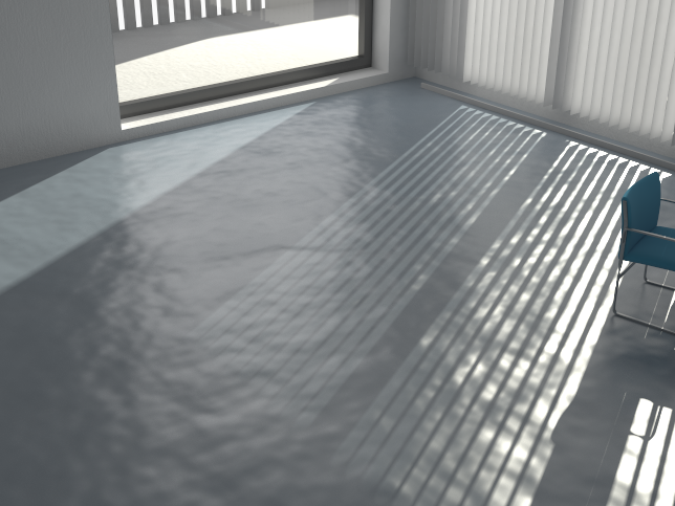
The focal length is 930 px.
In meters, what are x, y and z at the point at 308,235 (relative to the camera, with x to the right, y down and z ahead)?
(-0.19, -0.12, 6.24)

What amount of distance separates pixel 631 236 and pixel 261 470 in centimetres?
245

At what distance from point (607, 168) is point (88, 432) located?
15.6 feet

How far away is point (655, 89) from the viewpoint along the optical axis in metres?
7.49

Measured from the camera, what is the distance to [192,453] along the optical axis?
4.17 metres

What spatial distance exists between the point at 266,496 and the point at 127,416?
35.1 inches

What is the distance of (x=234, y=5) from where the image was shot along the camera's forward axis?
27.9 ft

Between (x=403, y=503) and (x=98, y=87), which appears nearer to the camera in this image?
(x=403, y=503)

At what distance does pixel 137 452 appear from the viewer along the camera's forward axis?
4170mm

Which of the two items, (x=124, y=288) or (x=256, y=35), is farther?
(x=256, y=35)

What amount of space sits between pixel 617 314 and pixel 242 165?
3334 mm

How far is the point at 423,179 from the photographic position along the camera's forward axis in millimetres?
7150

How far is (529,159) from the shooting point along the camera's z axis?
7550 millimetres

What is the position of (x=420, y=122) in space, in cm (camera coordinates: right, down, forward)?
(75, -119, 841)

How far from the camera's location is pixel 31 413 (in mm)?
4425

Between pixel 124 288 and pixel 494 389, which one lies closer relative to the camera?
pixel 494 389

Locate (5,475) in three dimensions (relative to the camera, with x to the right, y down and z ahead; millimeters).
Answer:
(-1441, 965, 4021)

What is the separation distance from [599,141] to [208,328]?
13.8ft

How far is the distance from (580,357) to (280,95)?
474 cm

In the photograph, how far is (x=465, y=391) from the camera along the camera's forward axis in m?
4.62

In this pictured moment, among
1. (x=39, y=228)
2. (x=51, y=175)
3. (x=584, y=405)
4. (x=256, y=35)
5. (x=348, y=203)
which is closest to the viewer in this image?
(x=584, y=405)

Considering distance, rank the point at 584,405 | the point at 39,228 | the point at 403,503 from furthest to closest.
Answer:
1. the point at 39,228
2. the point at 584,405
3. the point at 403,503

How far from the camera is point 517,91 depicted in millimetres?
8613
